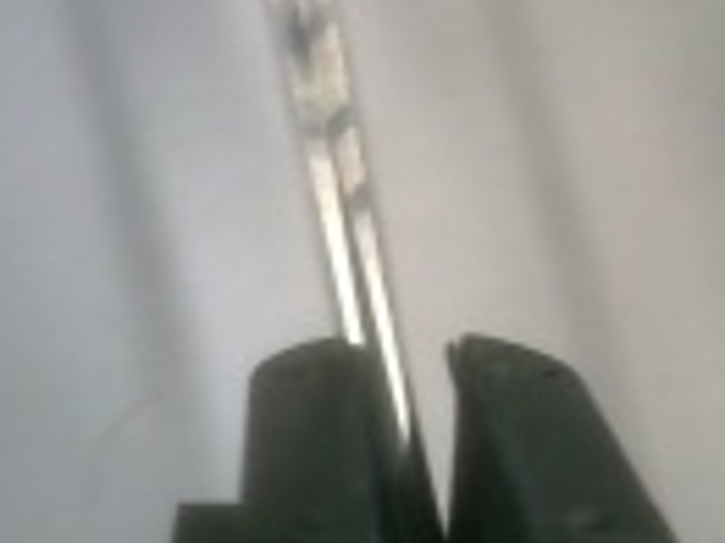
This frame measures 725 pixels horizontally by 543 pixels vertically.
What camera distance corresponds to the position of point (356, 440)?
0.285 feet

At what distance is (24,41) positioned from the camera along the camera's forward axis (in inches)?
7.25

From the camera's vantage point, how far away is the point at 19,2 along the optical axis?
18.5cm

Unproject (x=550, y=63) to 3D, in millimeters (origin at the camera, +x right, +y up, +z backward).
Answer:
(29, 32, -190)

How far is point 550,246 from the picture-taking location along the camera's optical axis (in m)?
0.186

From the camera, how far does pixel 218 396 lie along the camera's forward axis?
0.179m

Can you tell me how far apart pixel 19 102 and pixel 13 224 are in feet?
0.062

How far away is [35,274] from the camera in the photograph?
0.588 feet

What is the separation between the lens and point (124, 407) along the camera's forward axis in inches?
6.99

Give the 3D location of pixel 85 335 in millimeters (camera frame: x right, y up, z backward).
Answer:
(-42, -10, -178)

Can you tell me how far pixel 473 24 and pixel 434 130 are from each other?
1.8cm

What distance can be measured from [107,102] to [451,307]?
61 millimetres

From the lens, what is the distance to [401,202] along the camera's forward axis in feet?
0.608

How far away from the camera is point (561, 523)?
0.247 feet

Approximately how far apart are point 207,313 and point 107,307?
0.049 feet

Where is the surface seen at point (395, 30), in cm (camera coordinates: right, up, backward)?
(0.5, 3.7, -18.9)
